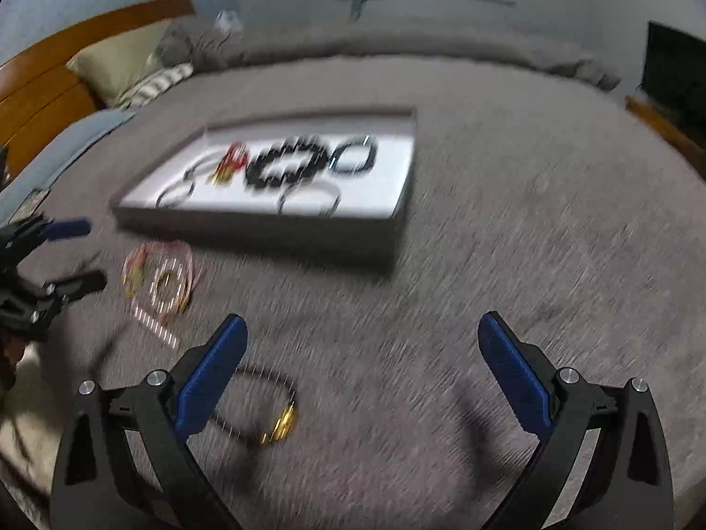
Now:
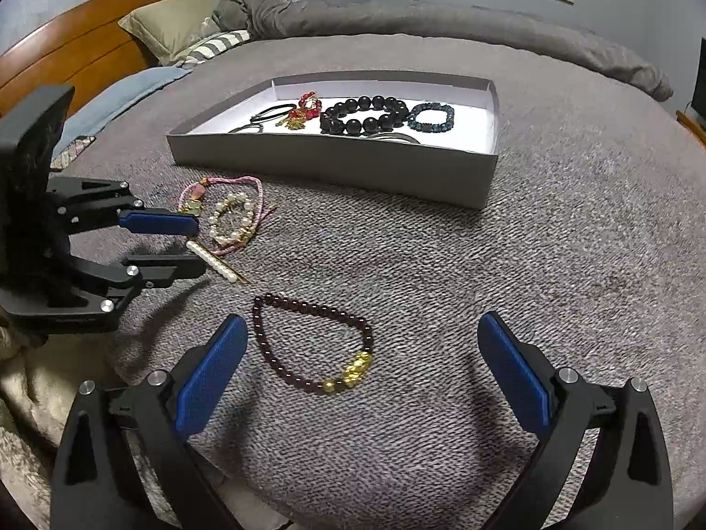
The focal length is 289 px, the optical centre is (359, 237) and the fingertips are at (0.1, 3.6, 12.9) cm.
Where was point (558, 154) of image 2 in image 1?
[486, 177]
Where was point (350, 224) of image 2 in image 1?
[271, 286]
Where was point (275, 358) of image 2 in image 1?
[219, 416]
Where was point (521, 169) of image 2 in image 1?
[441, 204]
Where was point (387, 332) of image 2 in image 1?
[310, 388]
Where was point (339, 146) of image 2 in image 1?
[256, 215]
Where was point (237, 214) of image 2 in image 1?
[173, 282]
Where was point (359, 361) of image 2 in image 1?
[287, 415]
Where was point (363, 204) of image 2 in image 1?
[281, 264]
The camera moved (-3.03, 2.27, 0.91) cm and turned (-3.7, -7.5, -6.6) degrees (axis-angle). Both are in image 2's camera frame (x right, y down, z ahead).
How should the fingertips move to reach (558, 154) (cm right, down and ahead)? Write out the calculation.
Match in image 1: (486, 177)
Lens distortion: too large to triangulate
Estimated depth ≈ 20.3 cm
Right of the camera ≈ 17.6 cm
Down from the camera ≈ -7.4 cm
From the fingertips = (right, down, depth) - fingertips = (17.6, -7.4, 20.3) - (0.1, 3.6, 12.9) = (17.5, -11.0, 7.4) cm
Between the fingers? no
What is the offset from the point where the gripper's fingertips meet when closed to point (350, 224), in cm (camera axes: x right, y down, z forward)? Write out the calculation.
Match in image 1: (271, 286)
Lens distortion: too large to triangulate
Estimated depth ≈ 17.4 cm
Right of the camera = (x - centre x) × depth / focal length = (350 - 359) × 17.4 / 289 = -0.5 cm
Down from the camera = (y - centre y) × depth / focal length = (224 - 237) × 17.4 / 289 = -0.8 cm
From the fingertips = (right, down, depth) - fingertips = (-0.5, -0.8, 17.4) - (0.1, 3.6, 12.9) = (-0.6, -4.4, 4.5) cm
Between the fingers? no
